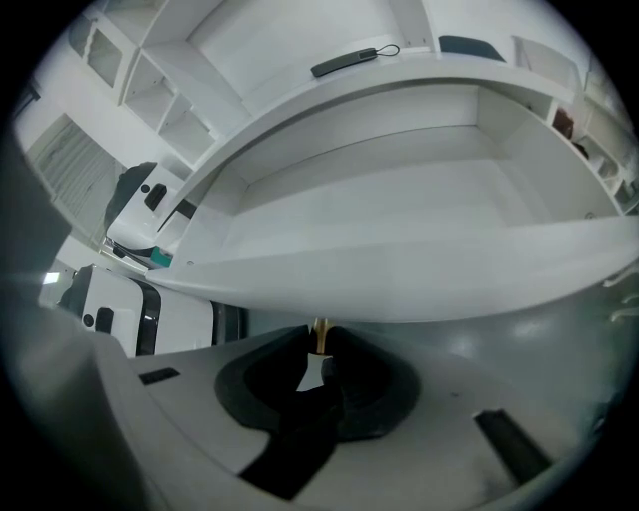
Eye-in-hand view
**Question:** Which is further into the scene, the surface at (244, 166) or the surface at (348, 165)?
**Answer:** the surface at (244, 166)

**Question:** Which is further into the scene, the surface at (313, 181) or the surface at (366, 207)?
**Answer:** the surface at (313, 181)

**Question:** Which is further into the scene, the surface at (338, 172) or the surface at (372, 178)?
**Answer:** the surface at (338, 172)

**Question:** What's the depth of the surface at (390, 150) in this frame? Give it in centimetres.
**Answer:** 18.3 cm

**Question:** how far the surface at (366, 207) from the surface at (348, 165)
Give it in centimetres.
**Answer:** 9.0 cm

